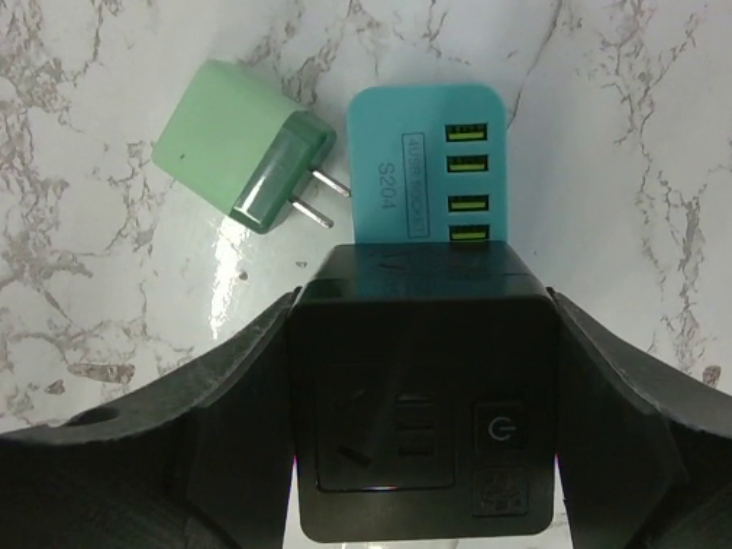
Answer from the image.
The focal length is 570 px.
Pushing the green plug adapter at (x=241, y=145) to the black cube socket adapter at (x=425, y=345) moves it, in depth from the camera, closer
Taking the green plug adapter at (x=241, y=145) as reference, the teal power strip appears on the right side in the photo.
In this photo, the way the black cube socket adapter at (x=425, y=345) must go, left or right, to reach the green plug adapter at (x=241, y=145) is left.
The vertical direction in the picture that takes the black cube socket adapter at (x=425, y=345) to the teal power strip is up.
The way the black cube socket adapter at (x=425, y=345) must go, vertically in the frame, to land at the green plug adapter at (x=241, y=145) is up.
